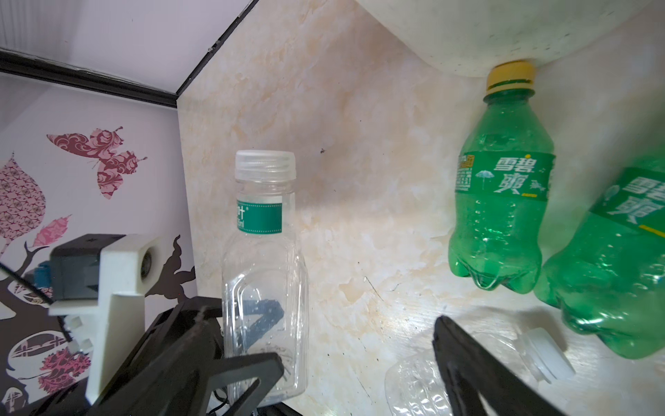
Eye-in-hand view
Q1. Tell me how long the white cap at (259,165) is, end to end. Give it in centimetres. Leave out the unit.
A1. 3.8

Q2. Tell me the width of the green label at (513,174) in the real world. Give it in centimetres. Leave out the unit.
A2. 3.0

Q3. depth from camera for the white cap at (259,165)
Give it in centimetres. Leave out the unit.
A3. 14.6

